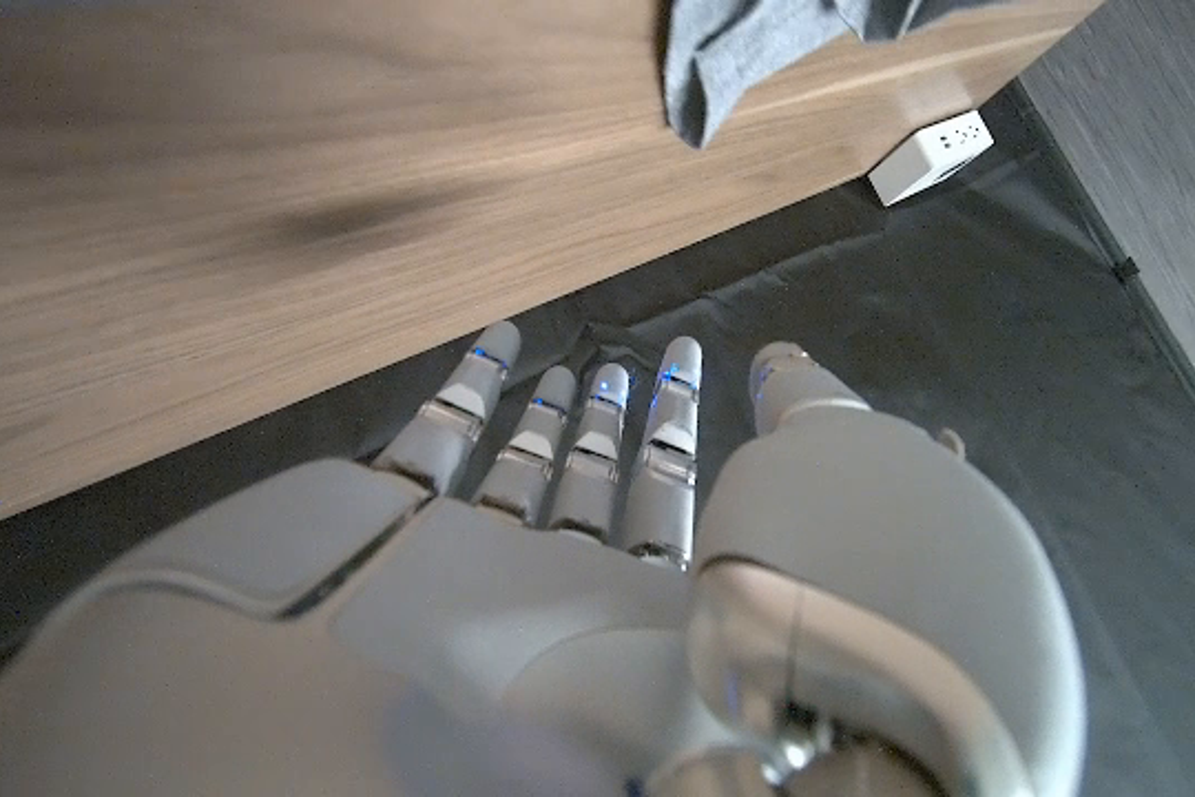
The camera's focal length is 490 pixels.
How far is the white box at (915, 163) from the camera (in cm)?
56.0
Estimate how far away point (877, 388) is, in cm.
50.3
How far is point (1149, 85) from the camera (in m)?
1.249
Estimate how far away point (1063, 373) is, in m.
0.612
